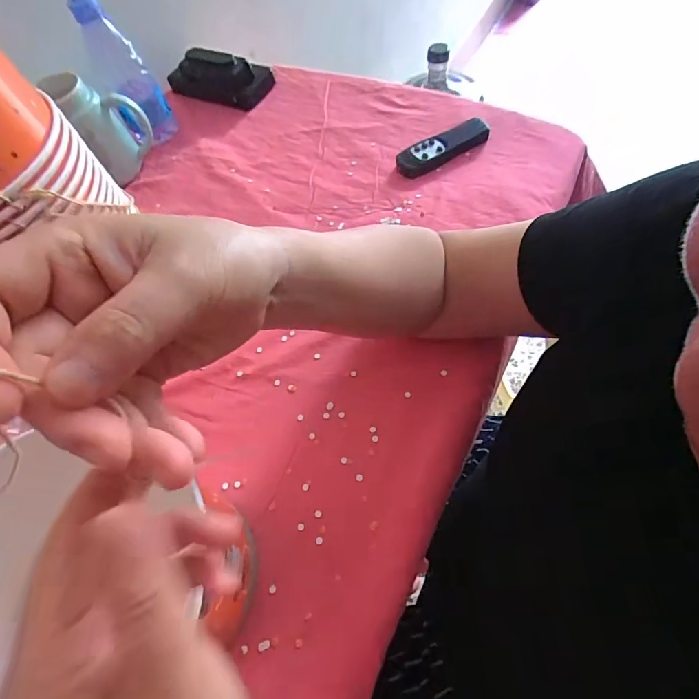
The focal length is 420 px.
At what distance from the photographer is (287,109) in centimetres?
59.1

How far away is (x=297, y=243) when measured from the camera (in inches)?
8.04

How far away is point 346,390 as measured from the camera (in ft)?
1.24

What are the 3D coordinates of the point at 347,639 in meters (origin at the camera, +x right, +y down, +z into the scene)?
(-0.001, 0.203, 0.297)

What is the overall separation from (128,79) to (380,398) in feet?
1.73

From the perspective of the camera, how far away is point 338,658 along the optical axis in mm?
292

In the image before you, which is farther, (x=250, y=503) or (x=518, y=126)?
(x=518, y=126)

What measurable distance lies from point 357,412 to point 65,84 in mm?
512

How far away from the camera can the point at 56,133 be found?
0.29m

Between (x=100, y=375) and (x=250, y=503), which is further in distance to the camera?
(x=250, y=503)

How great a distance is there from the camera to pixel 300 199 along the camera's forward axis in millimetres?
499

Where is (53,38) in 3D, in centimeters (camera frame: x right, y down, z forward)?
(-34.9, -36.6, 49.8)

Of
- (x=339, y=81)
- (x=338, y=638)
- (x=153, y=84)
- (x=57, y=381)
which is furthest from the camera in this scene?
(x=339, y=81)

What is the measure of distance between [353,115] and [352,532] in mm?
517

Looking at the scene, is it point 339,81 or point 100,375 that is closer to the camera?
point 100,375

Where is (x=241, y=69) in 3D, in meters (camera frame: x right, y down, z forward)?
(-0.153, -0.397, 0.601)

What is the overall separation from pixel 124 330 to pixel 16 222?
0.691 ft

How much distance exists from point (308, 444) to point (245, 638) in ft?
0.47

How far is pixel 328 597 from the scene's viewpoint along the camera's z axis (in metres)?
0.30

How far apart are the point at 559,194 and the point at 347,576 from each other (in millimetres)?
428

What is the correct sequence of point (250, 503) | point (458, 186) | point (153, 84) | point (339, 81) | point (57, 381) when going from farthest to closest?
point (339, 81), point (153, 84), point (458, 186), point (250, 503), point (57, 381)

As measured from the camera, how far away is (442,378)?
36.9cm

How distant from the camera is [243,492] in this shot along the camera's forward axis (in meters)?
0.34
